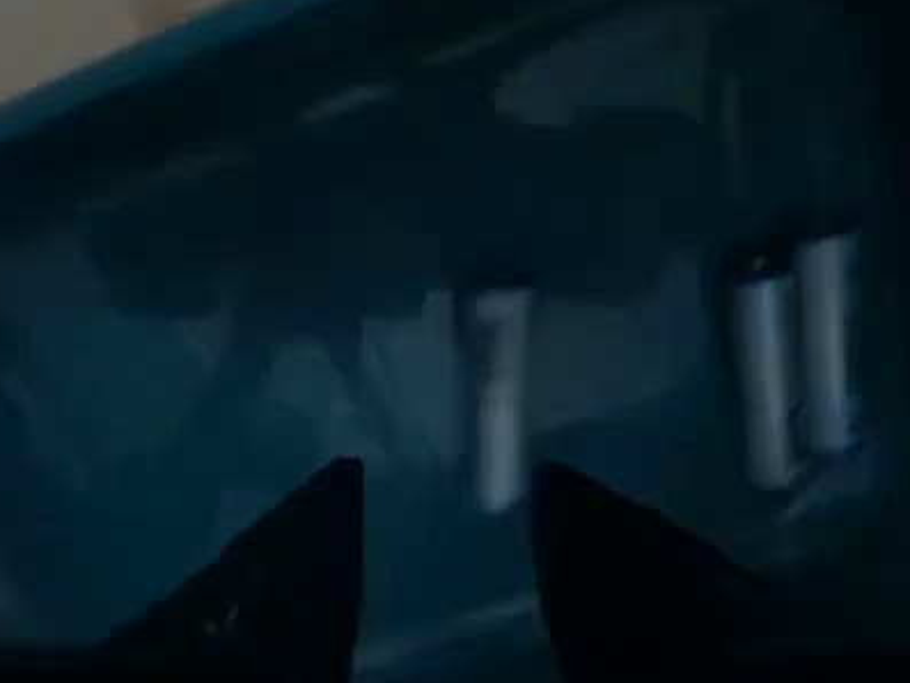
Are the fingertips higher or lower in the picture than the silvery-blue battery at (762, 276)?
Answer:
Lower.
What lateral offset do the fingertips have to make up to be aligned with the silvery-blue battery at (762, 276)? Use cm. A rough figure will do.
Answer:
right 5
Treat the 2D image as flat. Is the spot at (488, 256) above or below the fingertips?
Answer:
Above.
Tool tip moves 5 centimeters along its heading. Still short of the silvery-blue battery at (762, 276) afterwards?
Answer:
No.
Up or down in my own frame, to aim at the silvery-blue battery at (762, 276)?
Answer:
up
